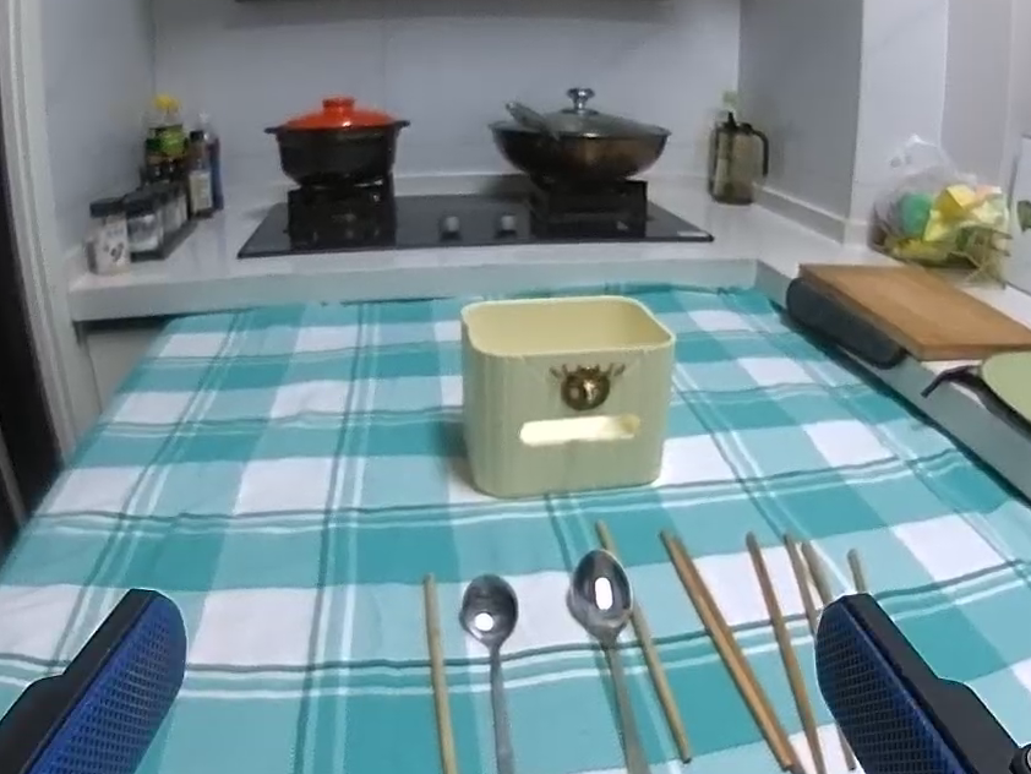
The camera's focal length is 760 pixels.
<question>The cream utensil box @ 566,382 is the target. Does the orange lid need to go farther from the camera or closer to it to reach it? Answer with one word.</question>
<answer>Closer</answer>
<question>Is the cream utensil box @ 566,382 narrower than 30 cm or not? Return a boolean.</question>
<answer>True</answer>
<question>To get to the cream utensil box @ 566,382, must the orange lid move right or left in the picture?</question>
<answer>Right</answer>
